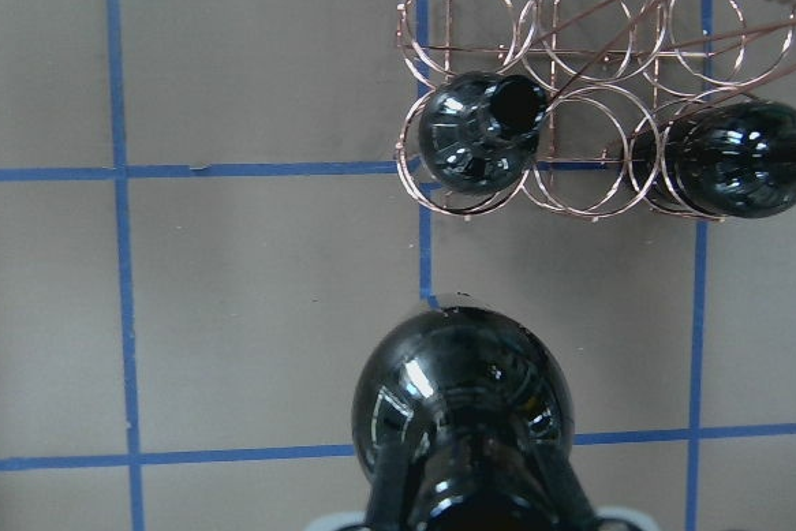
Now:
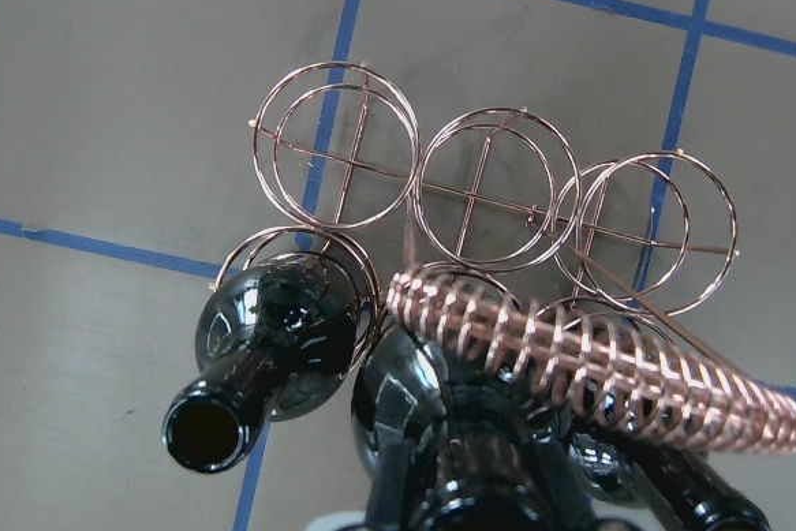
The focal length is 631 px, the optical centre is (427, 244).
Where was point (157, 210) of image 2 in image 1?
[299, 127]
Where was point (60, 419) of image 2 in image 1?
[260, 321]
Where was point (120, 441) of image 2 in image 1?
[313, 327]
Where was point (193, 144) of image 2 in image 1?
[315, 64]
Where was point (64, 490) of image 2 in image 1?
[276, 380]
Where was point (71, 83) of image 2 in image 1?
[202, 37]
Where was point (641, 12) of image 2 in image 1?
out of view
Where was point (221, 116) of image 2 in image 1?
[333, 35]
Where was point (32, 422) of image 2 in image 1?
[236, 330]
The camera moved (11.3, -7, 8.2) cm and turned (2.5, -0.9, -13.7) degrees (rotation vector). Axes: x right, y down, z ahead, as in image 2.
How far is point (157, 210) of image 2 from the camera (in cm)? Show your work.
Same point in image 1: (299, 127)
Lens distortion: small
Without the rotation = (299, 127) rotated by (-2.5, 0.9, 13.7) degrees = (338, 130)
Disparity in x = 338 - 157 = 181 px
Pixels from centre = 338 - 427 = -89 px
Depth = (focal length * move right - pixels from centre * move ahead) / disparity = (631 * 11.3 - (-89) * 8.2) / 181 = (7130.3 - (-729.8)) / 181 = 7860.1 / 181 = 43.4 cm
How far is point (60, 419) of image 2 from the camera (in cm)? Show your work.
Same point in image 1: (260, 321)
Lens distortion: small
Without the rotation = (260, 321) rotated by (-2.5, 0.9, 13.7) degrees = (253, 308)
Disparity in x = 253 - 60 = 193 px
Pixels from centre = 253 - 427 = -174 px
Depth = (focal length * move right - pixels from centre * move ahead) / disparity = (631 * 11.3 - (-174) * 8.2) / 193 = (7130.3 - (-1426.8)) / 193 = 8557.1 / 193 = 44.3 cm
